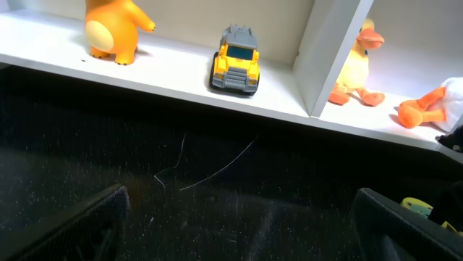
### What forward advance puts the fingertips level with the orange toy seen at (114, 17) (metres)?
Approximately 0.239 m

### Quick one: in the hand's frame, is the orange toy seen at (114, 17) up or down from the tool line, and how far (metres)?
0.071 m up

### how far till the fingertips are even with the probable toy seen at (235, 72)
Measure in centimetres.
Approximately 21.7 cm

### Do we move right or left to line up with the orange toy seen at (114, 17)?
Left

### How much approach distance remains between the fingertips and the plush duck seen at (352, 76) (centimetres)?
Approximately 29.2 cm

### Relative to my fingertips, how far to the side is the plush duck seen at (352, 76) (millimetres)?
171 mm right

